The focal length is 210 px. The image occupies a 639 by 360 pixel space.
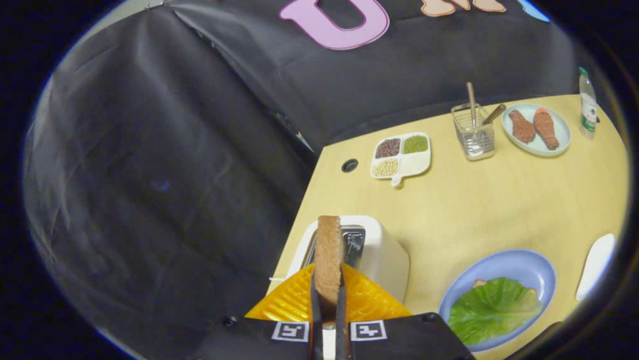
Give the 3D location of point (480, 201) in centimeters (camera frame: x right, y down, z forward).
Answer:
(31.5, 4.6, 31.5)

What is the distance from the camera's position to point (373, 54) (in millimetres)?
554

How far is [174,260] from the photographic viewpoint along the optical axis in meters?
0.42

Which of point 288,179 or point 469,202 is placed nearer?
point 469,202

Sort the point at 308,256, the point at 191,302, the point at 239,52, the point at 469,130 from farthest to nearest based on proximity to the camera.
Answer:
the point at 239,52 > the point at 191,302 > the point at 469,130 > the point at 308,256

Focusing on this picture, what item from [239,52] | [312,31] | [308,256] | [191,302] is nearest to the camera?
[308,256]

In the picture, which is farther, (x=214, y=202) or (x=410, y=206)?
(x=214, y=202)

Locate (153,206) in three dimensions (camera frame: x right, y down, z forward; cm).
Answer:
(-44.5, 7.6, 41.9)

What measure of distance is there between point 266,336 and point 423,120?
0.69m

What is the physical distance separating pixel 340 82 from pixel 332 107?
12.2 cm

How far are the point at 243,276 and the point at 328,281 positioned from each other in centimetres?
58.6

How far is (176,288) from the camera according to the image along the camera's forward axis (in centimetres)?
38.8

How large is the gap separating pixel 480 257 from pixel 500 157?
0.883ft

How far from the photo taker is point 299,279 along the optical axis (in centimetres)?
11.0

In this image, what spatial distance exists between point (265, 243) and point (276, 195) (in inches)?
7.57

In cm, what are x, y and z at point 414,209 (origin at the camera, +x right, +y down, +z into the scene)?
(20.2, 7.2, 40.3)

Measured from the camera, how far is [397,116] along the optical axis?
0.72m

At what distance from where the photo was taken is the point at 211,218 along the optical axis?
1.763 ft

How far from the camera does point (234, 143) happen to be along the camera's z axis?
625 mm

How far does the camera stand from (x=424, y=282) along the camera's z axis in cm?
28.3

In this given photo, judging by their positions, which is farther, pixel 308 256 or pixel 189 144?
pixel 189 144

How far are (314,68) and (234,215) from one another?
0.63 meters

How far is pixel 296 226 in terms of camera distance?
0.59 meters
